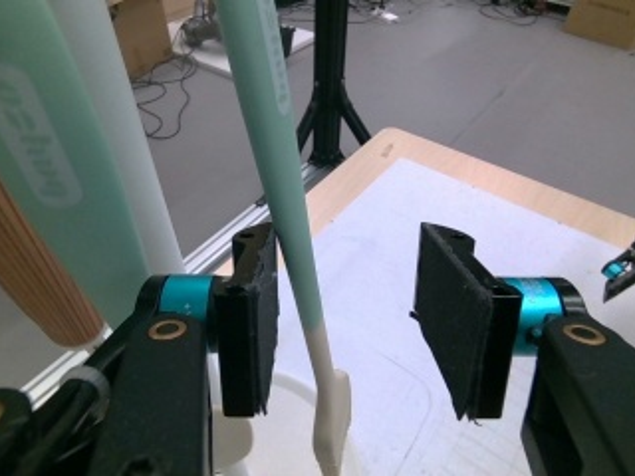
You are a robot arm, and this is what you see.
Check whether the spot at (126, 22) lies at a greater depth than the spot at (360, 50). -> no
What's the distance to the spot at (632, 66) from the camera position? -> 2.39 m
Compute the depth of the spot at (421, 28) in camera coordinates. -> 2.72 m
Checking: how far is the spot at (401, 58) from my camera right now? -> 2.41 m
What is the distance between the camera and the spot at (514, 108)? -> 2.06 m
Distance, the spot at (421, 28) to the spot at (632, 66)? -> 1.19 m
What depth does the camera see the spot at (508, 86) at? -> 2.21 m
